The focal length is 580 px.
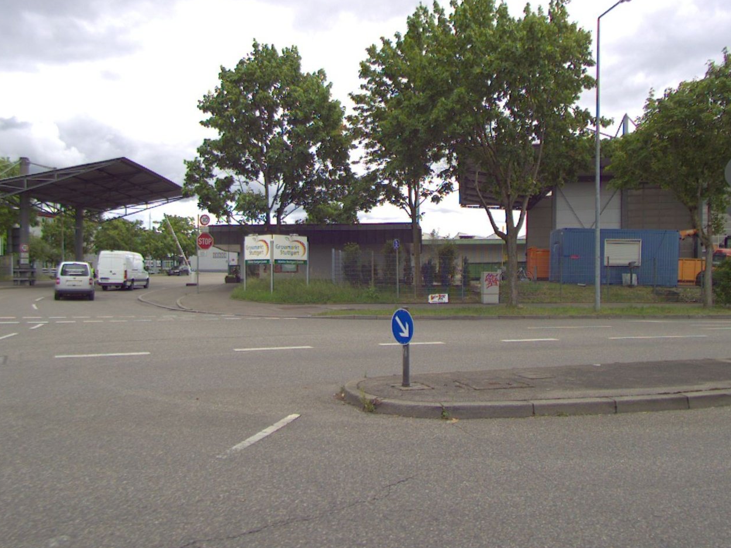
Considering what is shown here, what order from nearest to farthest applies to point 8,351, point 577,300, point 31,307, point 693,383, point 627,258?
point 693,383, point 8,351, point 31,307, point 577,300, point 627,258

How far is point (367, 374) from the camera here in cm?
746

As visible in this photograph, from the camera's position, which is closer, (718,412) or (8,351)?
(718,412)

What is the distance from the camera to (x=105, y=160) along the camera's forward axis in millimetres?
38244

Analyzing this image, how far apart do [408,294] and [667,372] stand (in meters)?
19.6

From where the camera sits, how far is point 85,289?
27.5 m

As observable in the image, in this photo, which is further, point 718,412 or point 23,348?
point 23,348

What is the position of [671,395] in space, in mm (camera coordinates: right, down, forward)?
(3507, 1343, 6833)

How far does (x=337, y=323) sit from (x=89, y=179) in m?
34.9

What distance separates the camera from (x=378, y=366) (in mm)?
8606

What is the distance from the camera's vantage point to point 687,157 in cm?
2785

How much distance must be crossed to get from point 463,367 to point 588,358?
8.48ft

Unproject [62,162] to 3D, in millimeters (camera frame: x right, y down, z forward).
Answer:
(-19684, -6969, 36371)

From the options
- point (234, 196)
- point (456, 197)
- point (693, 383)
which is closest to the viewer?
point (693, 383)

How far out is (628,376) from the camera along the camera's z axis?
25.1 ft

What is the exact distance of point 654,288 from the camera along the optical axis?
99.2 feet

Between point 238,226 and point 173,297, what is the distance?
731 cm

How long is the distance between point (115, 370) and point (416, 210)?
71.3 feet

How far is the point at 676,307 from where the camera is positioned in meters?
23.9

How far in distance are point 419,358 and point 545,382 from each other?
273cm

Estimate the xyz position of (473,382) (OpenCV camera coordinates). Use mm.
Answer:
(1283, 1251, 6999)

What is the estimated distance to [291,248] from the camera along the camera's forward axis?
2723cm

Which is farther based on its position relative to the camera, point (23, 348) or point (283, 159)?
point (283, 159)
